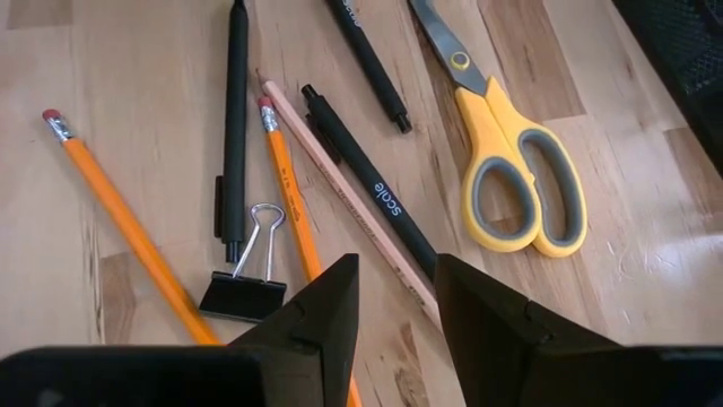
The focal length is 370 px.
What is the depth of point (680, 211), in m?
0.201
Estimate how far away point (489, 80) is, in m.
0.197
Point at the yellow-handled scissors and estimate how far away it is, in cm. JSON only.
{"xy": [503, 131], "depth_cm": 18.8}
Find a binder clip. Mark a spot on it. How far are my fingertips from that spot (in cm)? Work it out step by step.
Where the fingertips would meet: at (403, 268), depth ≈ 10.9 cm
Binder clip: at (242, 297), depth ≈ 15.8 cm
Ahead = object depth − fingertip depth = 15.8 − 10.9 = 4.9 cm
Right of the fingertips ≈ -6.4 cm
Down from the fingertips ≈ 2.1 cm
Straight-line distance = √(ahead² + right² + down²) = √(4.9² + (-6.4)² + 2.1²) = 8.3 cm
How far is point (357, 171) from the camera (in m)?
0.179
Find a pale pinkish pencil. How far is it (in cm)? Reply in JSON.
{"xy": [377, 235], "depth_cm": 17.2}
